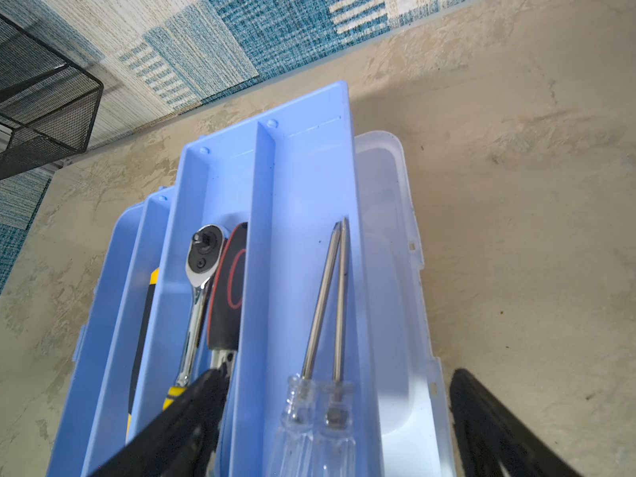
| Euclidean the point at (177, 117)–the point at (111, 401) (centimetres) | 47 |
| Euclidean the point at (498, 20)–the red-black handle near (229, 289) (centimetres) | 35 |
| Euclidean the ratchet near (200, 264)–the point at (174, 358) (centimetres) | 5 |
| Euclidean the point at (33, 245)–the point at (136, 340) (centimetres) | 59 |
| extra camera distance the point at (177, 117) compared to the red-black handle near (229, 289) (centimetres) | 39 |
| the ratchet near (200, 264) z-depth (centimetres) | 16 |
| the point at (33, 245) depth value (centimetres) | 60 |
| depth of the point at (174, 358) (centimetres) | 16 |
